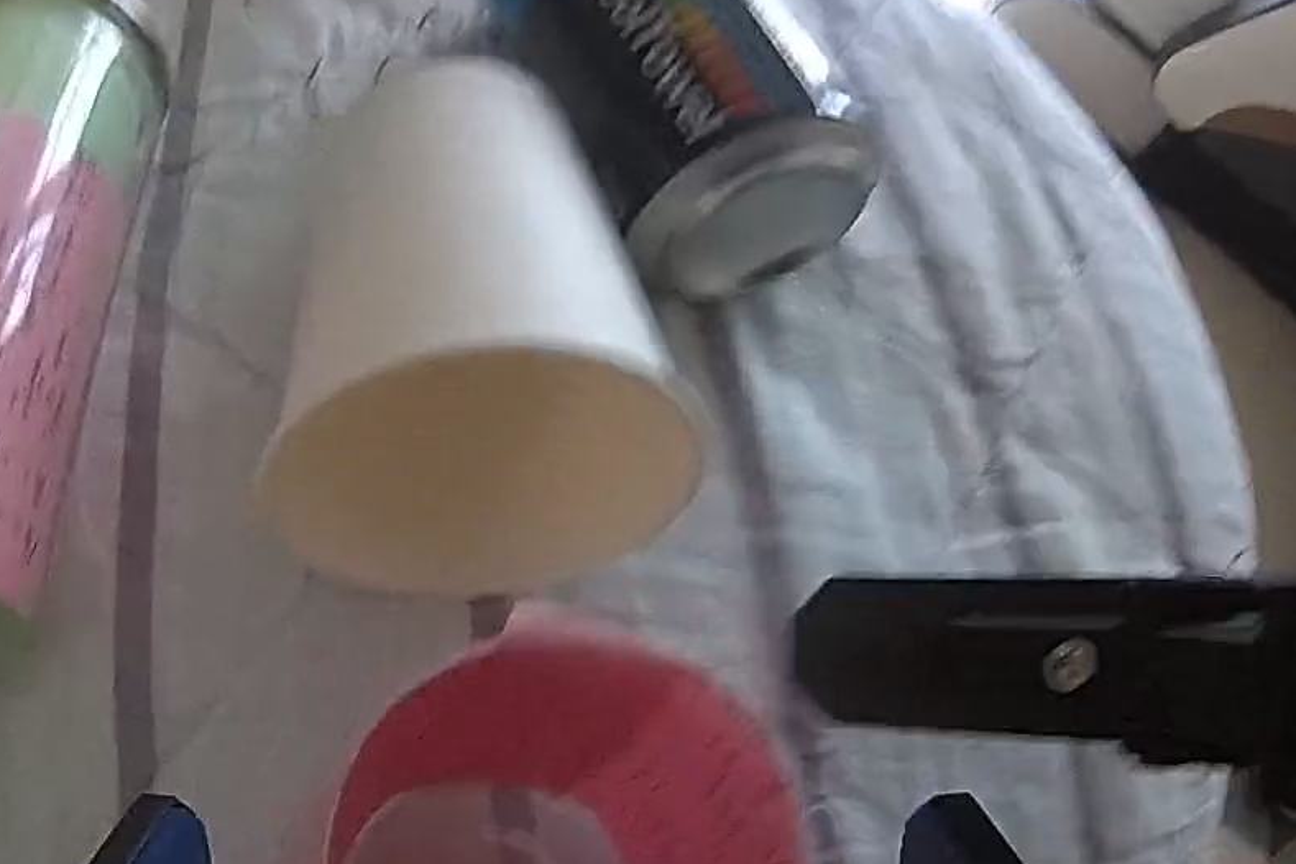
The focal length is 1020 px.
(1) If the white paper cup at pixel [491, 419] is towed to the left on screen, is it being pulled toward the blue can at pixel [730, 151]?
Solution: no
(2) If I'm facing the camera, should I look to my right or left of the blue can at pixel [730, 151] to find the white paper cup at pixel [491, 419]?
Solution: right
